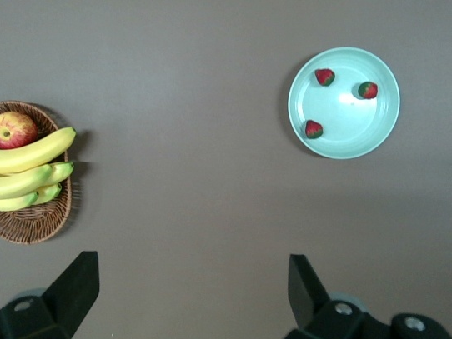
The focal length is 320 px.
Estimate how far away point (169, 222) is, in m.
0.64
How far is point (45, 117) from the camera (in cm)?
59.7
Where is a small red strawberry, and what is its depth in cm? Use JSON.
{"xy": [325, 76], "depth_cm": 56.5}
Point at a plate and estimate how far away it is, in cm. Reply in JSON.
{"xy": [357, 123], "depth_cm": 59.9}
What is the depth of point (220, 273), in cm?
64.8
